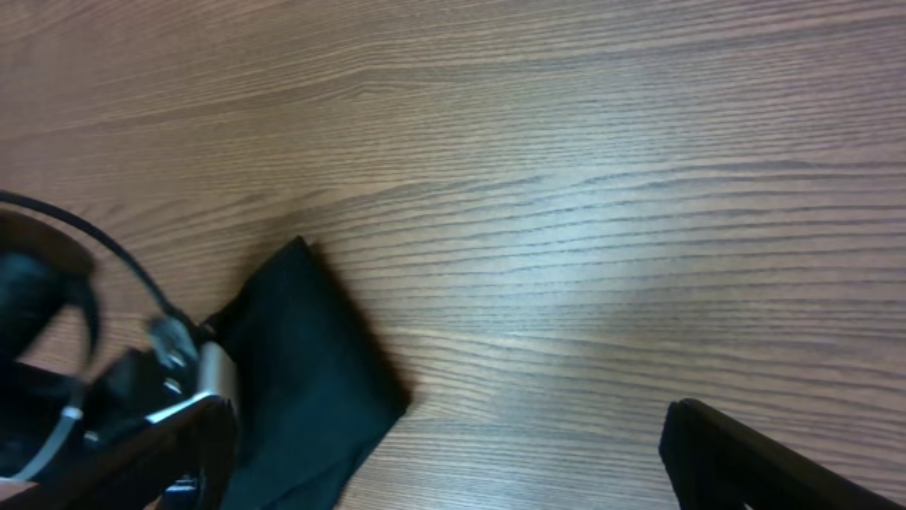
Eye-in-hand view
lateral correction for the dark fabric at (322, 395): left
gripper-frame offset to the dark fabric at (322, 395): left by 0.102 m / down by 0.183 m / forward by 0.211 m
